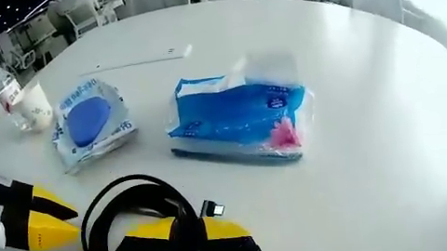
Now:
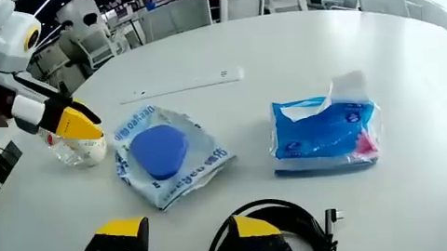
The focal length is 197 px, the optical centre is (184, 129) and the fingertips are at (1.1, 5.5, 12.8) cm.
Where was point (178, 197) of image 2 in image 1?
[79, 163]
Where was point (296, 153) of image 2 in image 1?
[190, 133]
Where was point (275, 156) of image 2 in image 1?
[168, 133]
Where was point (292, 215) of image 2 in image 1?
[161, 194]
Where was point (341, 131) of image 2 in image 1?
[255, 116]
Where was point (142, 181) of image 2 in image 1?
[67, 147]
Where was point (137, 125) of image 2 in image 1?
[79, 96]
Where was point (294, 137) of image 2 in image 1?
[196, 116]
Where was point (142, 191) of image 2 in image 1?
[63, 157]
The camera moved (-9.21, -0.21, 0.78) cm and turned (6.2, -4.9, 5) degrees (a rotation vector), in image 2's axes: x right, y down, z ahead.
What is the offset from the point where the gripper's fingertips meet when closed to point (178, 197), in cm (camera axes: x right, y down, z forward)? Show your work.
Match in image 1: (79, 163)
Lens distortion: too large to triangulate
Estimated depth ≈ 19.6 cm
Right of the camera ≈ -0.6 cm
Down from the camera ≈ 7.1 cm
Offset = (right, down, depth) - fingertips = (-0.6, 7.1, 19.6) - (1.1, 5.5, 12.8) = (-1.7, 1.6, 6.8) cm
If I closed now, would that point be between the fingertips? no
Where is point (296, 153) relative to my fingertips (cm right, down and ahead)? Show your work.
Match in image 1: (190, 133)
Lens distortion: too large to triangulate
Estimated depth ≈ 18.3 cm
Right of the camera ≈ 11.8 cm
Down from the camera ≈ 2.6 cm
Offset = (right, down, depth) - fingertips = (11.8, 2.6, 18.3) - (1.1, 5.5, 12.8) = (10.7, -2.9, 5.5) cm
If I closed now, would that point be between the fingertips? no
